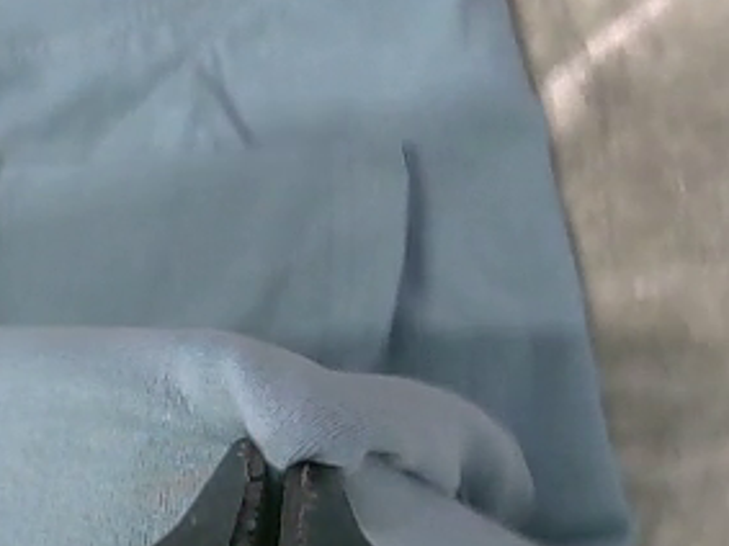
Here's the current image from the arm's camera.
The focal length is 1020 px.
### I'd like to know how much farther pixel (565, 109) is than pixel (81, 395) from where the camera is.
(A) 13.8cm (B) 33.1cm (C) 51.1cm (D) 21.4cm
A

### what is distance of pixel (647, 96) to the camera
(A) 51.9cm (B) 29.4cm
B

### Give me the range from the camera to pixel (209, 323).
(A) 18.6cm (B) 57.7cm (C) 32.8cm
C

### Please give distance of pixel (155, 145) from pixel (209, 323).
(A) 6.1cm (B) 2.8cm
A

### Could you work out the distance between pixel (81, 395) and pixel (361, 318)?
(A) 16.1cm (B) 32.3cm (C) 8.0cm (D) 4.0cm
A

### Find the distance between pixel (454, 238) and the camera.
(A) 30.8cm (B) 15.2cm (C) 62.5cm (D) 7.5cm
A

### Estimate, in the real 3D scene, the distance from pixel (454, 238) to pixel (647, 96).
(A) 3.5cm (B) 6.8cm
B

